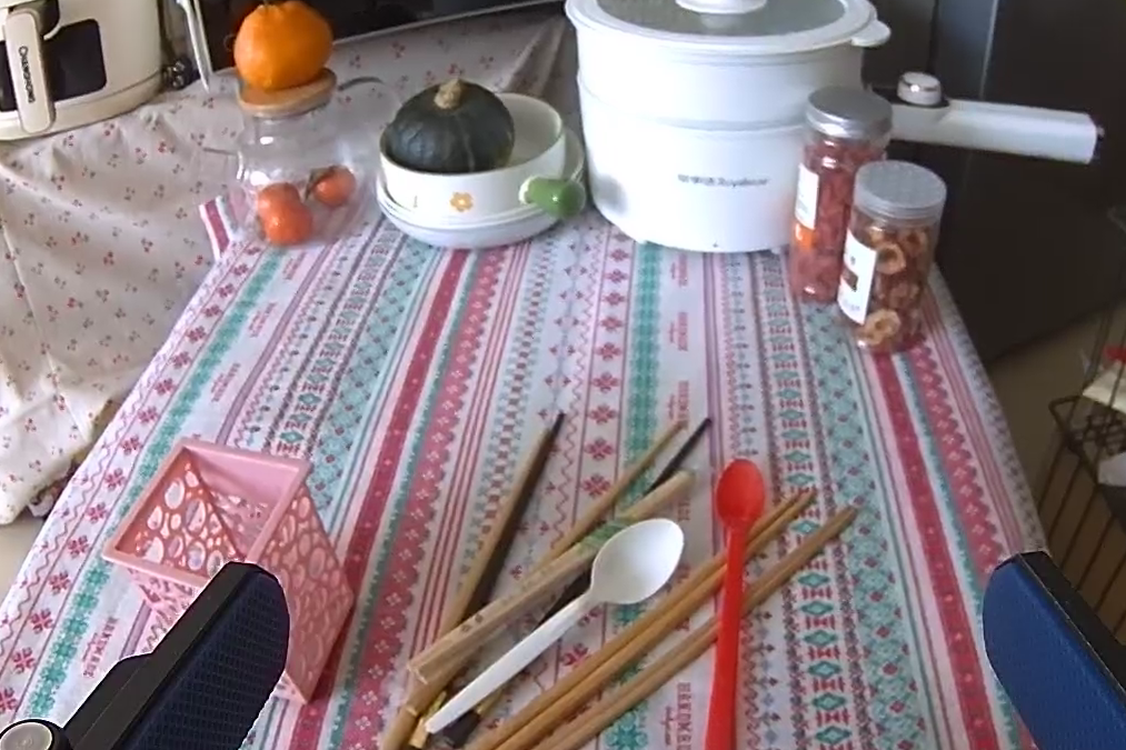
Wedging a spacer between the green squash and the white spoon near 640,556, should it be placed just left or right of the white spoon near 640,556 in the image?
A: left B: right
A
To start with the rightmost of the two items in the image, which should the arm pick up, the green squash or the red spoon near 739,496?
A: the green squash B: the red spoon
B
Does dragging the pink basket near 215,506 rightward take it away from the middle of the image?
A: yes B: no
B
